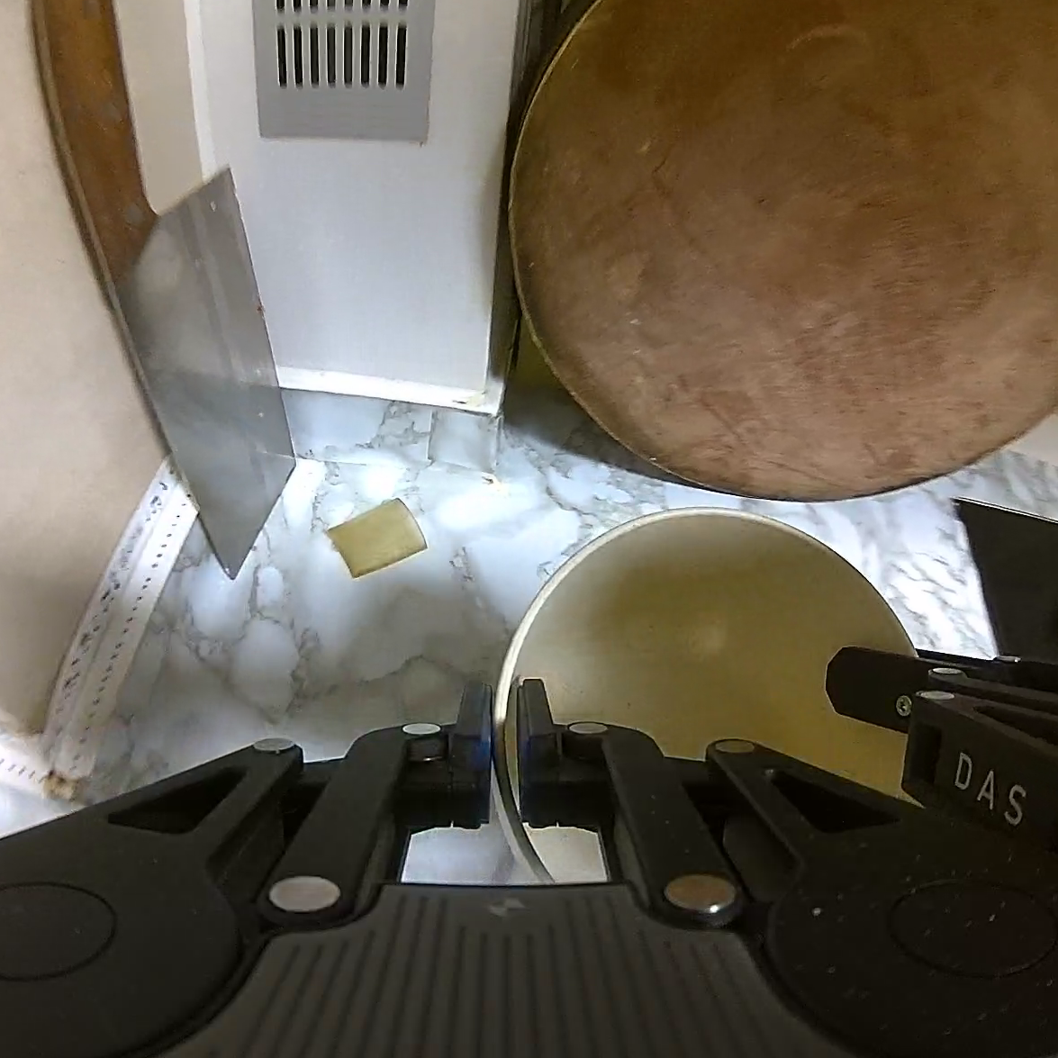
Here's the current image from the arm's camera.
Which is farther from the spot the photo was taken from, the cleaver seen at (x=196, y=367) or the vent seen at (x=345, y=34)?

The cleaver lies farther out.

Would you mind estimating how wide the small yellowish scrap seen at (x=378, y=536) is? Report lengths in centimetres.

About 4.6 cm, judging by the image.

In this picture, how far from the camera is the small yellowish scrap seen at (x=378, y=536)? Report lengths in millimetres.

Estimated at 362 mm.

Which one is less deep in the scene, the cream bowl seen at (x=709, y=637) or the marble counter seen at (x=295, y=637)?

The cream bowl, it seems.

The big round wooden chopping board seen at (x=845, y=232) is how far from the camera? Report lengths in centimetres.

Roughly 25.6 cm.

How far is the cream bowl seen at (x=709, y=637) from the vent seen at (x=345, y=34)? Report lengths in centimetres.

27.3 cm or so.

